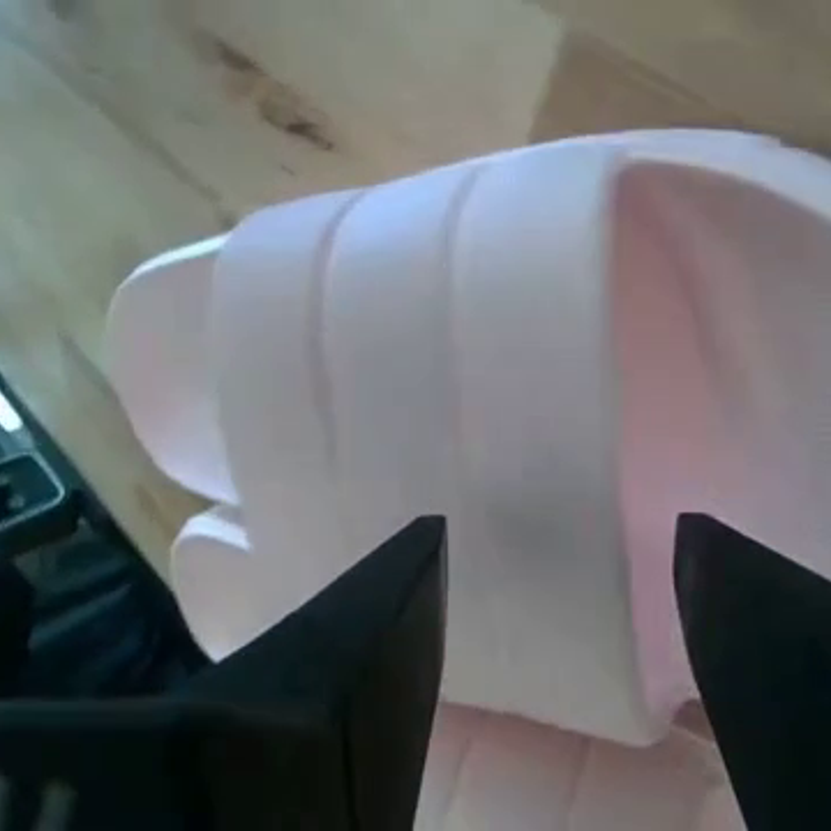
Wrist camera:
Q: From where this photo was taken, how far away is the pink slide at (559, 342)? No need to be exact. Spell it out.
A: eleven centimetres
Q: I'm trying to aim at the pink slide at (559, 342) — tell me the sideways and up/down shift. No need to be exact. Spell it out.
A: left zero centimetres, up three centimetres
